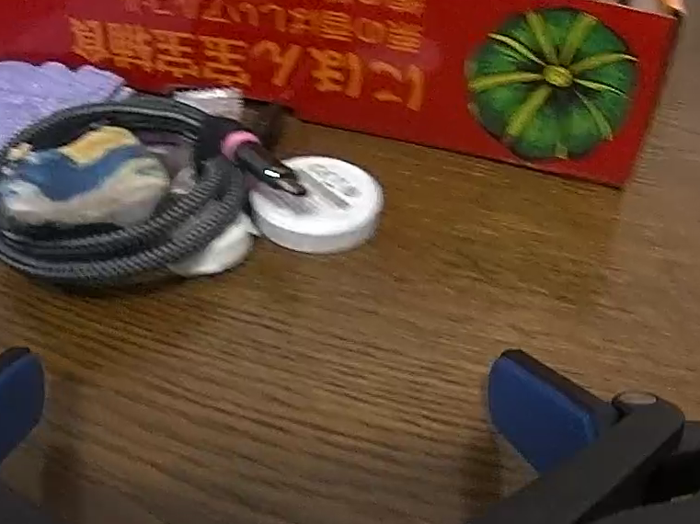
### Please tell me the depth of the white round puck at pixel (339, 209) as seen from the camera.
I'd say 21.1 cm.

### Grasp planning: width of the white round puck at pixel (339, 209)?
I'd estimate 4.1 cm.

